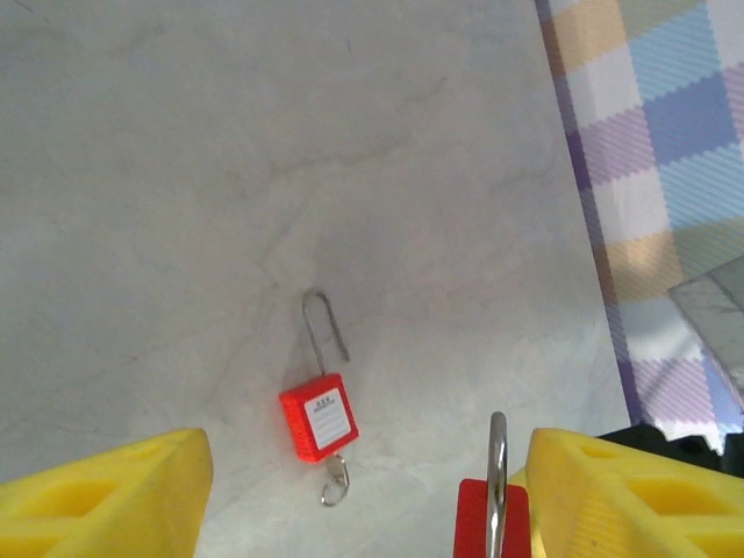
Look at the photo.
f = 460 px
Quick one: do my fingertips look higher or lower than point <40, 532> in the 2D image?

higher

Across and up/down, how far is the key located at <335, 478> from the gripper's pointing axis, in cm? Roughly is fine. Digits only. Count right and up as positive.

[-2, -18]

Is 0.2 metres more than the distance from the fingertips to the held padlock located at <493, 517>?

yep

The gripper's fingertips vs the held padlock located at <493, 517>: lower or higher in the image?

higher

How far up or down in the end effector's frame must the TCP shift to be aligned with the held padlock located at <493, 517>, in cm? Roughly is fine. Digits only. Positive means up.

-5

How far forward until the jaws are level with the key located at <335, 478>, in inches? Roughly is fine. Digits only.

6

